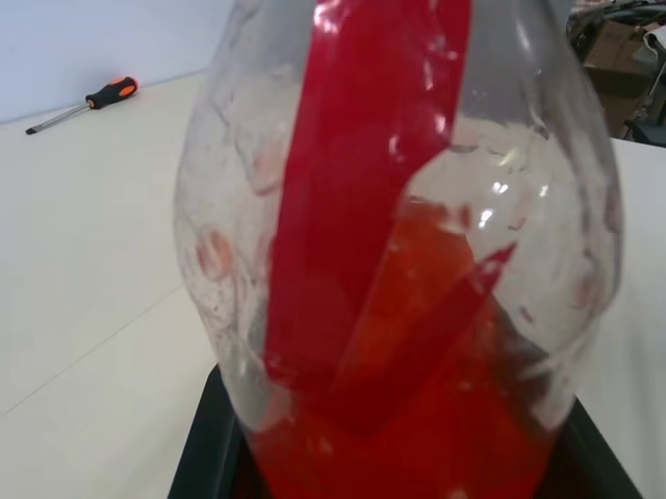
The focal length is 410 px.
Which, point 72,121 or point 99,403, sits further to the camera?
point 72,121

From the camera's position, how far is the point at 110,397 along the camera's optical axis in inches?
8.37

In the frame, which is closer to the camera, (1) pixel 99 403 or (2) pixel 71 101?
(1) pixel 99 403

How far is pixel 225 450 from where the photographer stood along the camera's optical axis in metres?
0.068

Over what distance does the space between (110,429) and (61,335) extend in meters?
0.079

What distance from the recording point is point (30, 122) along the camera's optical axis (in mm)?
499

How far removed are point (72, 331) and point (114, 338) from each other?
0.028m

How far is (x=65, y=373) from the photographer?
0.730 feet

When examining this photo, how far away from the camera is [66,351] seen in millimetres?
234

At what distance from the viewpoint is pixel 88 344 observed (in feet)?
0.785

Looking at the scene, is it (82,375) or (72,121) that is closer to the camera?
(82,375)

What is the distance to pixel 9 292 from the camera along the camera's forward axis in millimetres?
269

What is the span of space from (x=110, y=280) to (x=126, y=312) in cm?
3.7

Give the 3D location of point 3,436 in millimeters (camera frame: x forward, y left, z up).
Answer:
(194, 159, -89)

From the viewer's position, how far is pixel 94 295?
0.271 m

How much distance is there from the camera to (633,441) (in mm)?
203

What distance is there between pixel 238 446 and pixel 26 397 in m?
0.205

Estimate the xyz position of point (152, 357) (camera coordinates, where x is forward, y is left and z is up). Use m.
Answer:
(0.234, 0.104, -0.061)

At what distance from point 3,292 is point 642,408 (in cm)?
39.5

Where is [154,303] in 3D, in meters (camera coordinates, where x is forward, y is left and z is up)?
(0.268, 0.118, -0.034)

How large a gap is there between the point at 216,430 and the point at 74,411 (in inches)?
7.22
